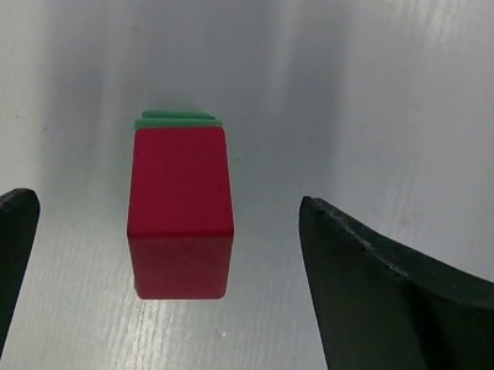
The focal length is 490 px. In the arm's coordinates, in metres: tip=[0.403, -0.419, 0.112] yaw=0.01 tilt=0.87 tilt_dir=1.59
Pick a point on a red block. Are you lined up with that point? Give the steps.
Red block: pixel (180, 220)
Spot straight below the gripper: (165, 205)
Error right in the picture ≈ 0.005 m
Error up in the picture ≈ -0.003 m
Picture right, in the arm's axes = (cos(yaw), sin(yaw)) = (cos(0.01), sin(0.01)) = (1.000, 0.010)
Picture up, in the arm's axes = (-sin(yaw), cos(yaw)) = (-0.010, 1.000)
Move = error right * picture right + error up * picture up = 0.005 * (1.000, 0.010) + (-0.003) * (-0.010, 1.000) = (0.005, -0.003) m
Goal = tip + move = (0.403, -0.419) + (0.005, -0.003) = (0.408, -0.422) m
Length of the move = sqrt(0.005^2 + (-0.003)^2) = 0.006 m
Lined up (within 0.02 m)? 0.006 < 0.02, so yes
